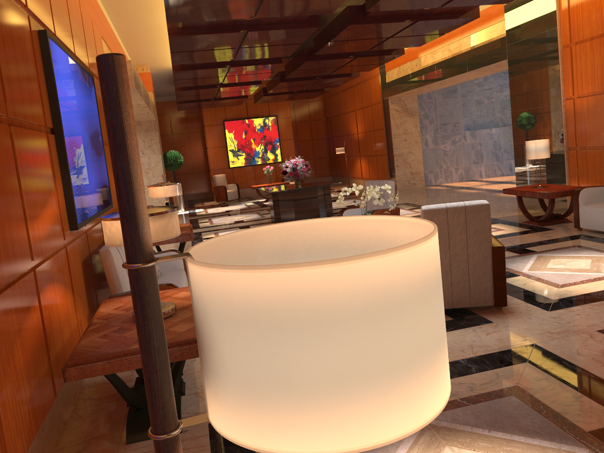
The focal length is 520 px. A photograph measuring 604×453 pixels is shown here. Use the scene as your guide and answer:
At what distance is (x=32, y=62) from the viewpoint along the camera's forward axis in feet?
11.3

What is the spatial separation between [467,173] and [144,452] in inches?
585

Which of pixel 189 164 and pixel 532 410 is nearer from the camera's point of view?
pixel 532 410

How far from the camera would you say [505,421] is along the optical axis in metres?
2.76

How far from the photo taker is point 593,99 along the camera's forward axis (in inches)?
306

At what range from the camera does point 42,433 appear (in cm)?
281

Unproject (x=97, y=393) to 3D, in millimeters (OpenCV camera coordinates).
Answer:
(-1443, 1321, 3680)

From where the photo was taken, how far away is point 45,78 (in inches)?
147

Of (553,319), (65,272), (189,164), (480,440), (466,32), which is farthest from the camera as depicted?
(189,164)

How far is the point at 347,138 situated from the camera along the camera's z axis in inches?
765

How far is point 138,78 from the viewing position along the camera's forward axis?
360 inches

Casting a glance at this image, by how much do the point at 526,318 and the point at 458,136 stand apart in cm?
1264

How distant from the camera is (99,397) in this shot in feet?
11.8

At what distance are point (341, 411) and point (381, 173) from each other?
16.3 m

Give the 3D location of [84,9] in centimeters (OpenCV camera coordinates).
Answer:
(-251, -225, 601)

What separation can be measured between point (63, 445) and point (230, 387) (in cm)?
306

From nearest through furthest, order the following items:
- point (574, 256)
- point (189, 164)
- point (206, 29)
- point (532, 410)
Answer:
1. point (532, 410)
2. point (574, 256)
3. point (206, 29)
4. point (189, 164)

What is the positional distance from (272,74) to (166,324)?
51.4ft

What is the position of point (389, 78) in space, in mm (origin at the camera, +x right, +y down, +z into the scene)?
(2525, -3673, 15065)

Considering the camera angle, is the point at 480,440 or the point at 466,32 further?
the point at 466,32

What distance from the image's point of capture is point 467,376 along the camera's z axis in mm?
3308

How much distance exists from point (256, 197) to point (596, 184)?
12.3 meters

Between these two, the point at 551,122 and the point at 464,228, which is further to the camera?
the point at 551,122
